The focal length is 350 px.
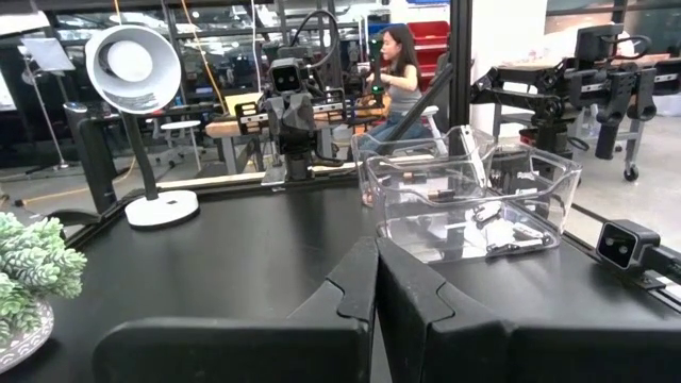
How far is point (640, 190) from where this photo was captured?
2096 mm

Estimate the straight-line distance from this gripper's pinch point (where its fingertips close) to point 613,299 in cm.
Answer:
34.9

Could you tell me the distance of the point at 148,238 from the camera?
557 millimetres

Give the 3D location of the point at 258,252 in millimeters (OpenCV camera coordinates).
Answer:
(-118, 76, 475)

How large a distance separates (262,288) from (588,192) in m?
2.410

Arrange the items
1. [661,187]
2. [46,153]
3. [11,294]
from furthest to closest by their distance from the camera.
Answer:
[46,153]
[661,187]
[11,294]

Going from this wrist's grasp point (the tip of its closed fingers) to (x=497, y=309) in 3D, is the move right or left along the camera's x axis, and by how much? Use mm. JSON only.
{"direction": "right", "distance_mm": 140}

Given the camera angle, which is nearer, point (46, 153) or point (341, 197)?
point (341, 197)

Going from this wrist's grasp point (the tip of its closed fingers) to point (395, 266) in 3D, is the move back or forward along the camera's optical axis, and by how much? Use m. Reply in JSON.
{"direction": "back", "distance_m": 0.027}

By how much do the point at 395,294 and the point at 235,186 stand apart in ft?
2.415

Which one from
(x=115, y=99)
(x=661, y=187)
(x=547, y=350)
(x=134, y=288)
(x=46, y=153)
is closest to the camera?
(x=547, y=350)

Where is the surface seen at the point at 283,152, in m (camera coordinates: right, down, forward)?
(-0.128, -0.095, 0.734)

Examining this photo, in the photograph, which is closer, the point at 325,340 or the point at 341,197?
the point at 325,340

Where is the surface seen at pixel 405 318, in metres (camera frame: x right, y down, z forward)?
(0.013, 0.025, 0.069)

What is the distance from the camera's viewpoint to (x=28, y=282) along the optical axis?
323mm

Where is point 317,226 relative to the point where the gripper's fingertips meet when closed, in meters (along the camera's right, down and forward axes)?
(-0.051, 0.026, 0.431)

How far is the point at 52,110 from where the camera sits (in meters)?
3.241

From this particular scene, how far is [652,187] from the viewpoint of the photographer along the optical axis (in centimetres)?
211.2

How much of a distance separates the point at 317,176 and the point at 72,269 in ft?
1.612

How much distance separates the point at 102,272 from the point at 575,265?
59.6cm

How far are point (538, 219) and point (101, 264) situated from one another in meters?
0.614

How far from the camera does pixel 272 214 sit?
23.75 inches

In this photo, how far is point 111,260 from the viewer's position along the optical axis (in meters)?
0.495

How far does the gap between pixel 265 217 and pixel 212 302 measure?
23.0 cm

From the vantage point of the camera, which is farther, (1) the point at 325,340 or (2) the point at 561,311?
(2) the point at 561,311

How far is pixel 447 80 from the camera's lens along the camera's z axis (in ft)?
2.273

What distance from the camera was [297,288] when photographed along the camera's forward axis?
1.271 ft
